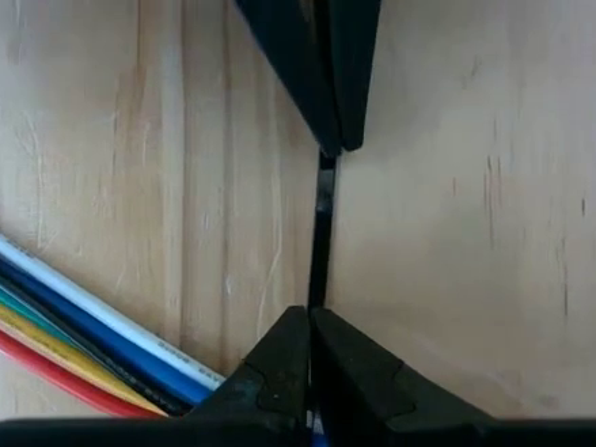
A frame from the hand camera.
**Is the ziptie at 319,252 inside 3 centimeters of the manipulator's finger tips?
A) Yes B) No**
A

